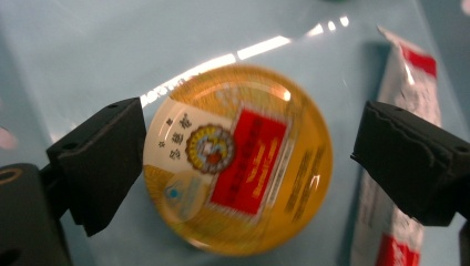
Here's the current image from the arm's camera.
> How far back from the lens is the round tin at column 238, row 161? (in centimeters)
Approximately 8.1 cm.
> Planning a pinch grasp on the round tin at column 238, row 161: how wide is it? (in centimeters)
Something like 6.3 cm.
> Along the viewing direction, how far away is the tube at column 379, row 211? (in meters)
Roughly 0.102 m from the viewpoint.
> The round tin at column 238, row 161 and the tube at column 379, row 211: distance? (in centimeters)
roughly 6.8 cm
